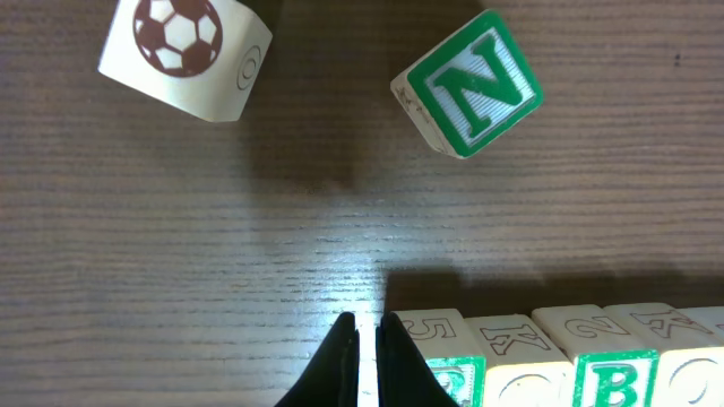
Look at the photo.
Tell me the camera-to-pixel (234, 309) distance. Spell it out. one hundred thirty-nine millimetres
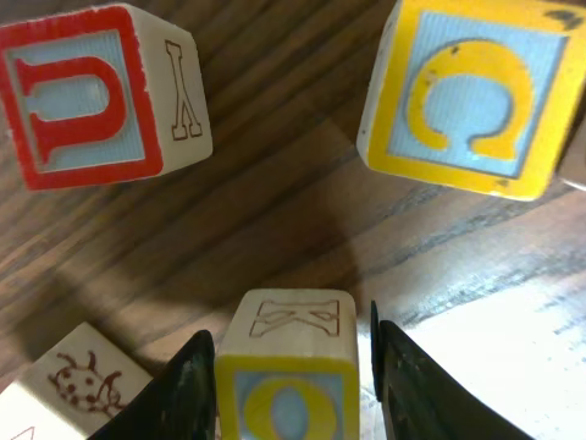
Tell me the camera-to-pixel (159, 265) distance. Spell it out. one hundred twelve millimetres
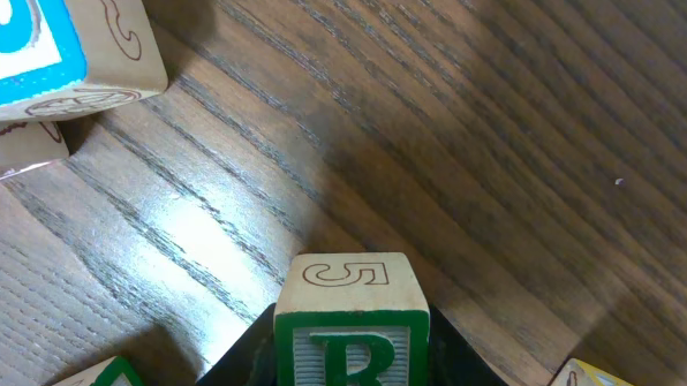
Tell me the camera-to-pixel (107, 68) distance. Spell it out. sixty-seven millimetres
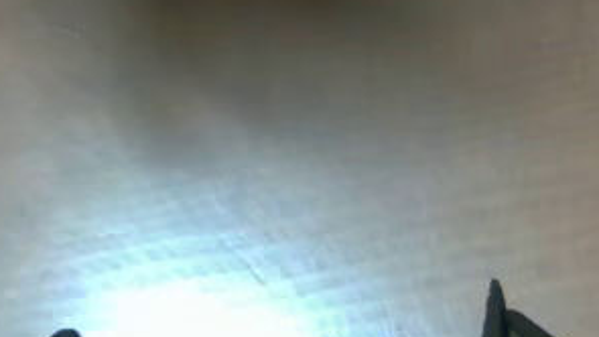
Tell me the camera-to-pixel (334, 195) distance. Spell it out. one hundred sixty-eight millimetres
